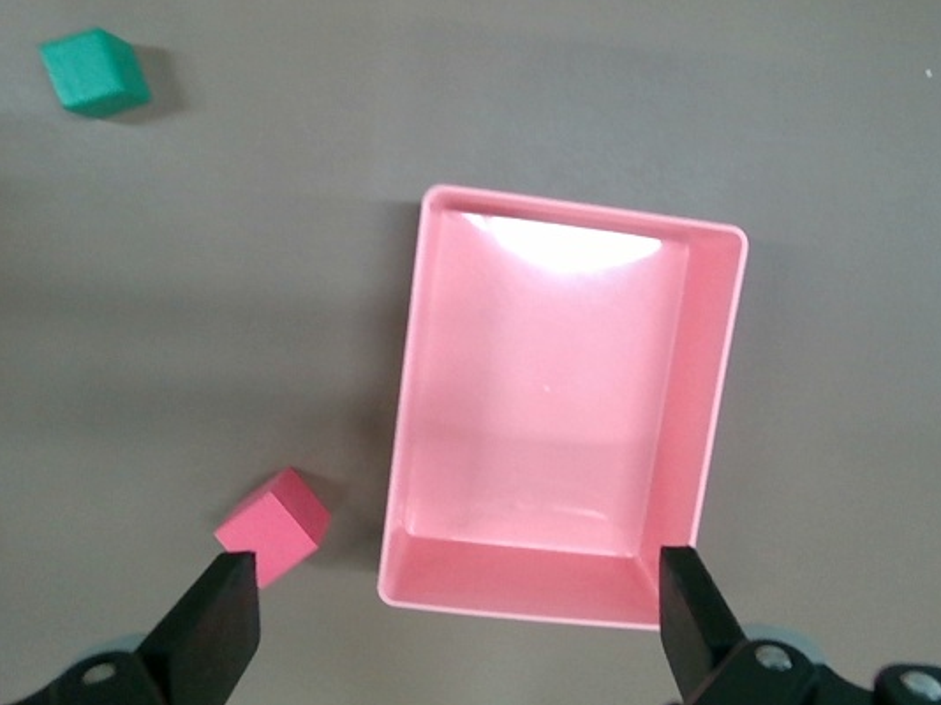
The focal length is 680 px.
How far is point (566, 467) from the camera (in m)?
0.619
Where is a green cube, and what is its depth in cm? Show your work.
Location: (96, 71)
Edges: (53, 87), (136, 59)
Size in the image = sqrt((136 - 53)**2 + (87 - 59)**2) = 88 px
Physical size ~ 6.4 cm
Distance = focal length * physical size / size in the image = 680 * 6.4 / 88 = 49.5 cm
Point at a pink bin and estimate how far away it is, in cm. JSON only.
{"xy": [568, 335], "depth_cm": 60.2}
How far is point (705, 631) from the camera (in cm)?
11.5
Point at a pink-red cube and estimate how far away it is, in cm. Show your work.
Location: (279, 524)
Edges: (249, 495), (300, 560)
Size in the image = sqrt((300 - 249)**2 + (560 - 495)**2) = 83 px
Physical size ~ 6.8 cm
Distance = focal length * physical size / size in the image = 680 * 6.8 / 83 = 55.7 cm
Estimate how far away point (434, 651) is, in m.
0.636
